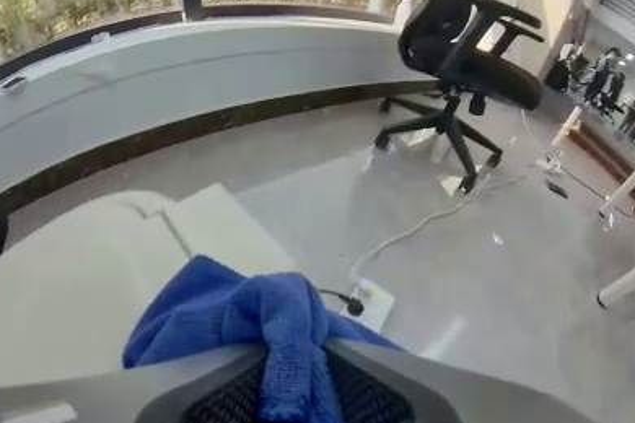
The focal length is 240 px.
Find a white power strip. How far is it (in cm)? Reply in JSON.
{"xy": [376, 303], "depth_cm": 50.6}
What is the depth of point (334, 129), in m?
1.02
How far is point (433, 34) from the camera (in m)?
0.67
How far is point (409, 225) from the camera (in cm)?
71.7
